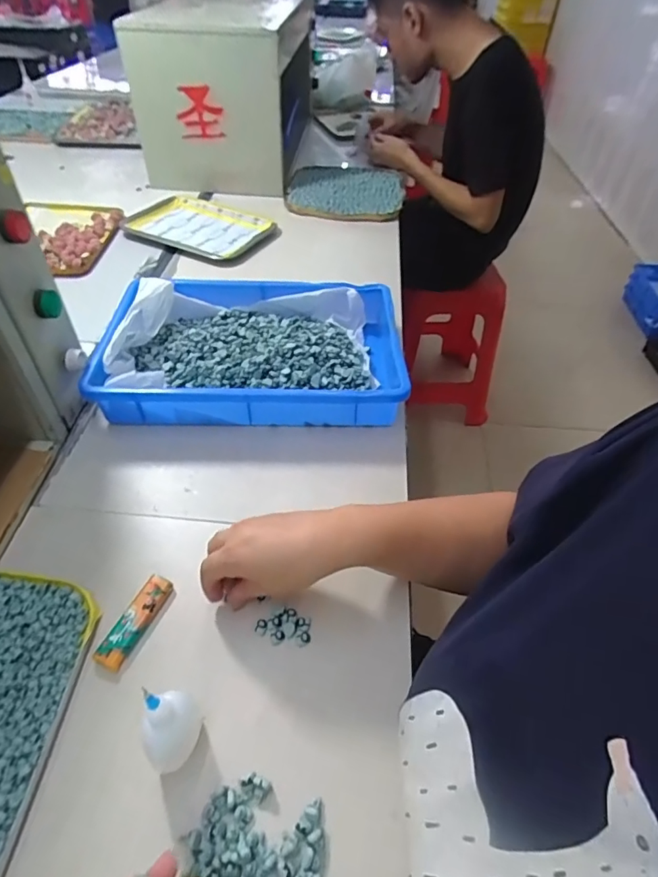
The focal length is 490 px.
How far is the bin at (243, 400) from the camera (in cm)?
62.8
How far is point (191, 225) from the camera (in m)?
0.92
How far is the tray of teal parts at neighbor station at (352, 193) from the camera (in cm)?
107.3
